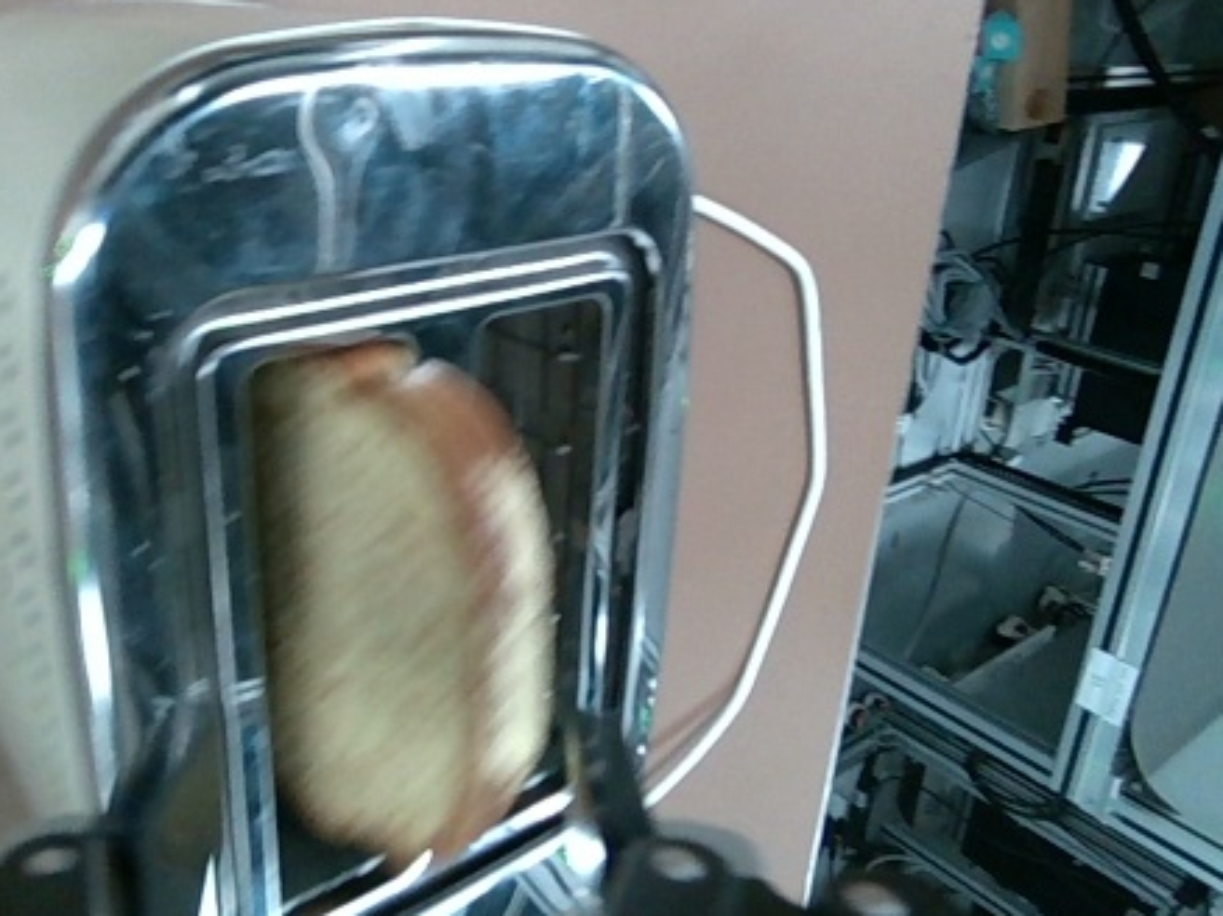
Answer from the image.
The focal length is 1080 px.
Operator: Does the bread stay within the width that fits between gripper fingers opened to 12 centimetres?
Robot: Yes
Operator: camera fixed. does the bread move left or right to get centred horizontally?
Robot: Right
